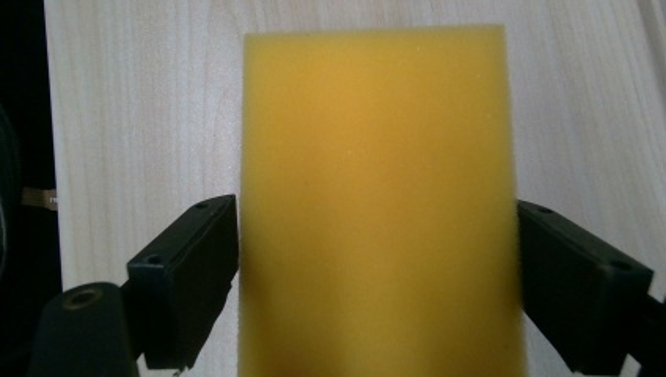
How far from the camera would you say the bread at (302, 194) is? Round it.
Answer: This photo doesn't show any bread.
What is the distance between the surface at (203, 120) and the surface at (173, 291), measured point to point? Round it.
Answer: I'd say 3 in.
Find a sponge. Give the pixel, then the depth in inches.
Answer: (380, 204), 3 in
Find the depth of the surface at (635, 154). Round it.
Answer: The camera is 5 in from the surface at (635, 154).
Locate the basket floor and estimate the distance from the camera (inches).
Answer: I don't see any basket floor in this image.
